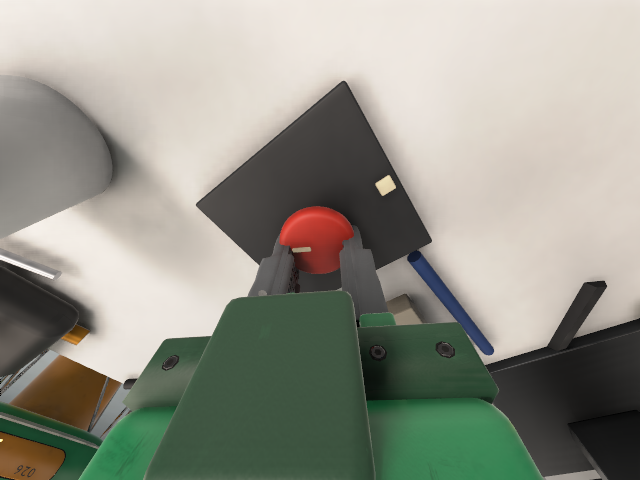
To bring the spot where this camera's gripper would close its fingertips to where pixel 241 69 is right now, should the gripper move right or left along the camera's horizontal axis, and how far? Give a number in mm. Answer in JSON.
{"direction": "left", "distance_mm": 43}

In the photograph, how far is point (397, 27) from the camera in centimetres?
11.6

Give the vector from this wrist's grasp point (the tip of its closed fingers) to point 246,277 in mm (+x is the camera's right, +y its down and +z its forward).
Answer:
(-66, 30, 48)

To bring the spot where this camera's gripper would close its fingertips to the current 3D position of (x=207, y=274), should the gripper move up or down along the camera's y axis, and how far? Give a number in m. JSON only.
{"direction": "down", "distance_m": 0.027}

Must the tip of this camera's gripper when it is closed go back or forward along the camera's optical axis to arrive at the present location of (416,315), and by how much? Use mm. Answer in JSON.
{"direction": "forward", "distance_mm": 44}

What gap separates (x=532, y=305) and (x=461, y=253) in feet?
0.34

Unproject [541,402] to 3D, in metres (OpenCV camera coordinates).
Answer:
(0.284, 0.208, 0.296)

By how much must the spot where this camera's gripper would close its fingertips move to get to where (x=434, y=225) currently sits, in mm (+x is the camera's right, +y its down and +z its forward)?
(87, -15, 17)

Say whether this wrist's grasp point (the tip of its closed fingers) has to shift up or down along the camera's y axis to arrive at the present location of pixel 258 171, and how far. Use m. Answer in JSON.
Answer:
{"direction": "up", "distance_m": 0.046}

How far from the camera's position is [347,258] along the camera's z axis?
0.12 m

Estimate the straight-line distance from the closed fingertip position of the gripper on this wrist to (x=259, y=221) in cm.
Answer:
4.5

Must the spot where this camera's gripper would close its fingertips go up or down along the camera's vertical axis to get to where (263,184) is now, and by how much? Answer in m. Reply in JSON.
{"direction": "up", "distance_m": 0.039}

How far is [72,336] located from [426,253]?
0.35 meters

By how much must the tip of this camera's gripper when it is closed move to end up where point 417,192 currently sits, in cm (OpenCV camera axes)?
(6.8, -3.7, 0.4)

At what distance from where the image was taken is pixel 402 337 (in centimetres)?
6.6

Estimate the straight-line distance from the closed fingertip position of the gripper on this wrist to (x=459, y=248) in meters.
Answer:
0.12

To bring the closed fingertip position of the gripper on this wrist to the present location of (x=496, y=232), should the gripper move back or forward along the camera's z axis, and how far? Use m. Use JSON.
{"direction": "forward", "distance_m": 0.019}

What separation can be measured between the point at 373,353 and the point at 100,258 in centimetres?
24.3

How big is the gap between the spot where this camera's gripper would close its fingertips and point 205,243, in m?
0.10

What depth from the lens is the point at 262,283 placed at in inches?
4.30
